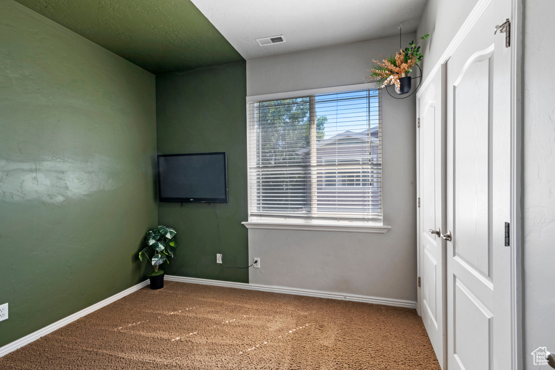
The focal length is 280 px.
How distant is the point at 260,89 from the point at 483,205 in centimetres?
256

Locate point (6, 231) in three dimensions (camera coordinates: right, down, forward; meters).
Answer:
(-2.02, 0.34, 2.07)

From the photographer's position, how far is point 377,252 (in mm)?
2793

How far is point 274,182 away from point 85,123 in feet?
6.45

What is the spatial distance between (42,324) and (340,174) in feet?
9.74

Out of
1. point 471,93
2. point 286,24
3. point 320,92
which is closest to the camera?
point 471,93

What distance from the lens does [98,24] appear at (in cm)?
245

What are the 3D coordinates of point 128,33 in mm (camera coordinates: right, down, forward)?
(-1396, -1424, 2604)

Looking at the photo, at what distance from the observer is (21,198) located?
2.17 meters

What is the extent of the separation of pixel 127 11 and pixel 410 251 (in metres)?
3.30

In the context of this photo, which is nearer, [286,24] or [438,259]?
[438,259]

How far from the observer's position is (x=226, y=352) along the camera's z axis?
2025mm

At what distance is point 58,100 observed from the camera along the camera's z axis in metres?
2.43

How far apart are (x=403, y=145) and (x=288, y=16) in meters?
1.59

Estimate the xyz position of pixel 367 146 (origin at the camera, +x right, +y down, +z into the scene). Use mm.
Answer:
(920, -392, 2828)

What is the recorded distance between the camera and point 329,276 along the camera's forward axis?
2.95 meters

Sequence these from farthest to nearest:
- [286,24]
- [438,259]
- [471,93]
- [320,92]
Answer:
[320,92] → [286,24] → [438,259] → [471,93]

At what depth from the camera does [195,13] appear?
2.35 m

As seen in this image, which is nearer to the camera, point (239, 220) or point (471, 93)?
point (471, 93)

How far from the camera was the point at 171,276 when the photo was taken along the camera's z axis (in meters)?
3.56

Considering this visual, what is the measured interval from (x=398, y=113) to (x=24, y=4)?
10.8 ft

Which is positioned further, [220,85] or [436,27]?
[220,85]

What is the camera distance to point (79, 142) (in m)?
2.62
